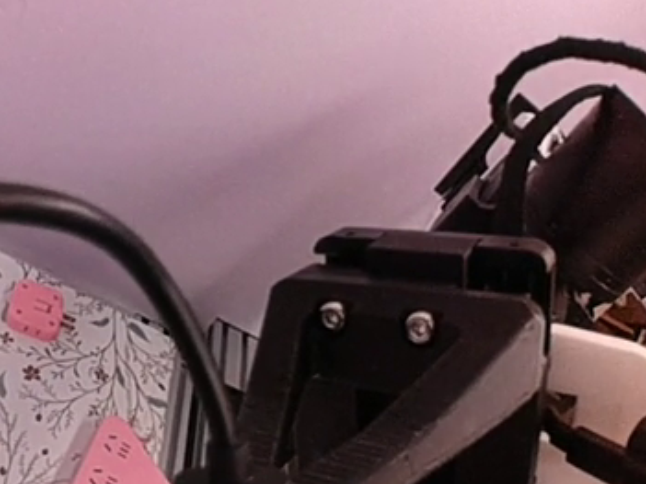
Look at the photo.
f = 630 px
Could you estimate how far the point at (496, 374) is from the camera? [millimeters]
120
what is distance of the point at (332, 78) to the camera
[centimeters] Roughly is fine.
64
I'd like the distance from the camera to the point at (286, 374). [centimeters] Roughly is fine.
13
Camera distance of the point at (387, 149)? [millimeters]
687
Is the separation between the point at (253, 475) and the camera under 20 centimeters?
yep
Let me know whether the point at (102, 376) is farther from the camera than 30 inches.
nope
